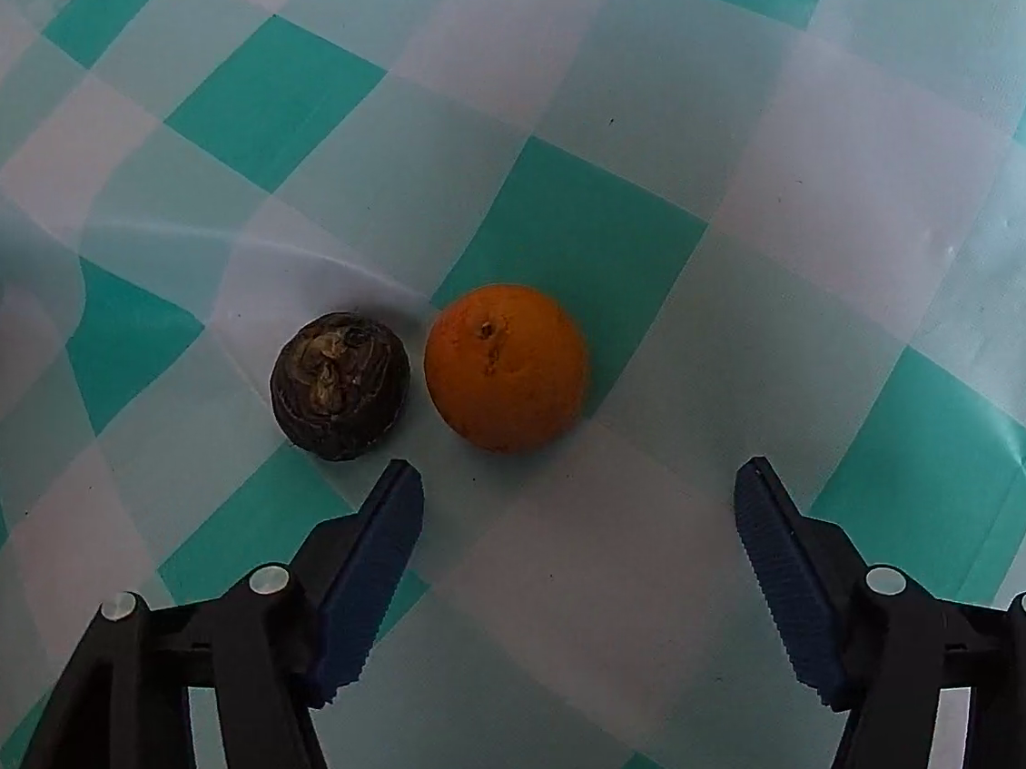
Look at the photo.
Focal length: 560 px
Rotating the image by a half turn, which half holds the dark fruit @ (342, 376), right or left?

right

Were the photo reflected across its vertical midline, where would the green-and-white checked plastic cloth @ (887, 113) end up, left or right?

left

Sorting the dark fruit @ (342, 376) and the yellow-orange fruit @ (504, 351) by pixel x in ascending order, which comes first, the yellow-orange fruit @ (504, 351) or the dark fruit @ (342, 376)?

the dark fruit

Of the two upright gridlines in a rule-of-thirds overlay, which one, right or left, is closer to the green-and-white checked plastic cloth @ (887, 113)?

right

